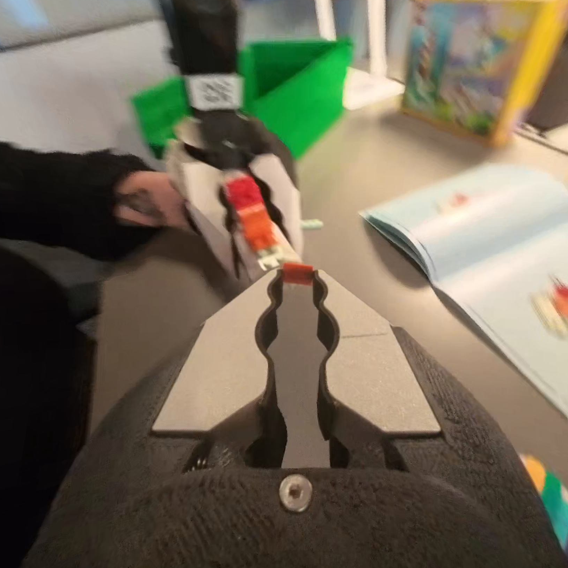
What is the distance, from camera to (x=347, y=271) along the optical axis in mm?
276

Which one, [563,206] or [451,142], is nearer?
[563,206]

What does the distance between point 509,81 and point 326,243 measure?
300 millimetres

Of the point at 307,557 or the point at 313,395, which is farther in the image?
the point at 313,395

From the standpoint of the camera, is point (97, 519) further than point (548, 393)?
No

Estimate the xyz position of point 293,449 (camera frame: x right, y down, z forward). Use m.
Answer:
(0.007, 0.110, 0.181)

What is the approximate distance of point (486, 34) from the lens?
0.340 meters

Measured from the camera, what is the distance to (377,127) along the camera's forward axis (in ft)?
1.557

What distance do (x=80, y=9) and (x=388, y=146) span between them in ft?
9.167

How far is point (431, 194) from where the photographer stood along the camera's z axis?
31.2cm

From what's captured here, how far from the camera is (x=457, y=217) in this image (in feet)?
0.870

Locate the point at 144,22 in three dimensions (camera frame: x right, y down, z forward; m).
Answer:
(-1.005, -1.895, 2.209)

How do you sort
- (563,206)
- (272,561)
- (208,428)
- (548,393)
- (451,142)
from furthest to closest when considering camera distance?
(451,142) → (563,206) → (548,393) → (208,428) → (272,561)

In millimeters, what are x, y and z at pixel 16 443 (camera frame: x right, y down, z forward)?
(-183, 110, 199)

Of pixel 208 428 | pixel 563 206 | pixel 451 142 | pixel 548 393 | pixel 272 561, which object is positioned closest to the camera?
pixel 272 561

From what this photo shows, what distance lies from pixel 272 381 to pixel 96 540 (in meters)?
0.043

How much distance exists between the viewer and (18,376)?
0.220 meters

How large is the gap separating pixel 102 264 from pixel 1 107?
289.2 cm

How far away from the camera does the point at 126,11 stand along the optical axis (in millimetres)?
2157

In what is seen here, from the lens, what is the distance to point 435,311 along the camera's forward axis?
0.231 meters

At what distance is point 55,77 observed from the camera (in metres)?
2.212

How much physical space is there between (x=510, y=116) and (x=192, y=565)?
51.3 cm
